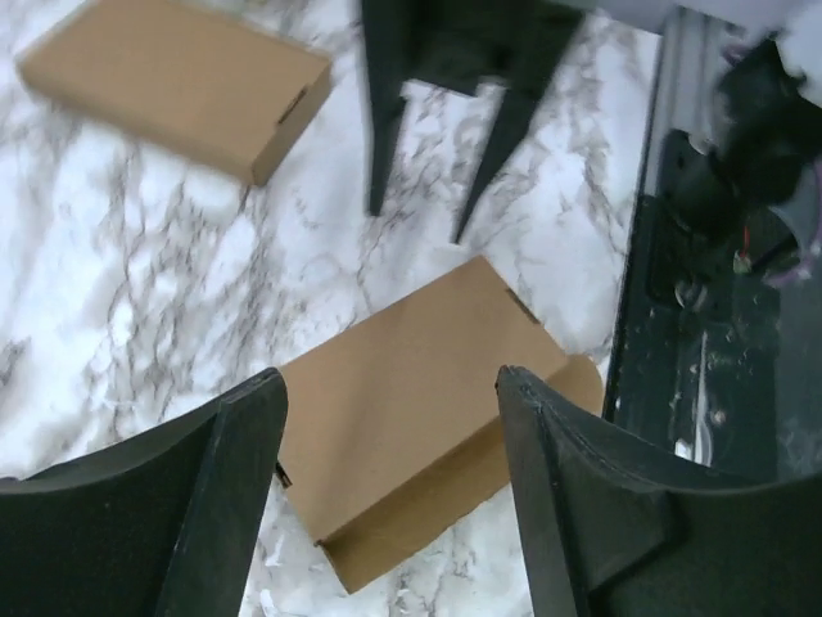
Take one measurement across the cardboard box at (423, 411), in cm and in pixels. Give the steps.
Actual size ≈ 17.9 cm
Edge pixels: (289, 499), (546, 331)
Apparent size = √((546 − 289)² + (499 − 331)²) = 307 px
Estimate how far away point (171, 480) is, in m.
0.077
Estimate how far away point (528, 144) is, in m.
0.448
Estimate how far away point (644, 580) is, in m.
0.061
